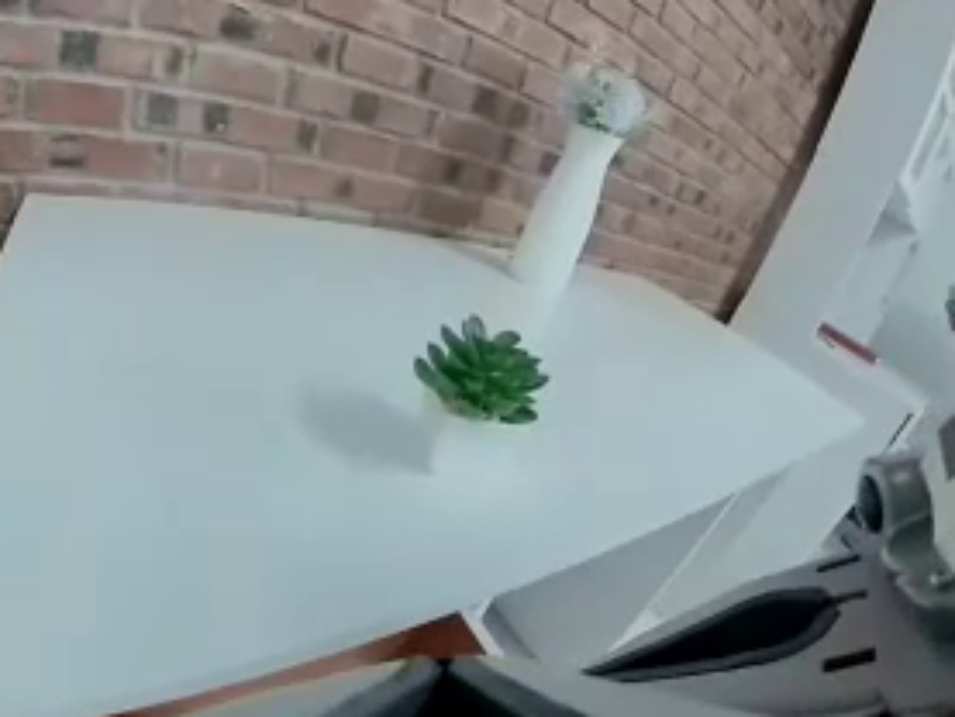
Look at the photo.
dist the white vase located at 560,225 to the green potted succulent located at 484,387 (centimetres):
54.2
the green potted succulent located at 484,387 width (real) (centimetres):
6.3
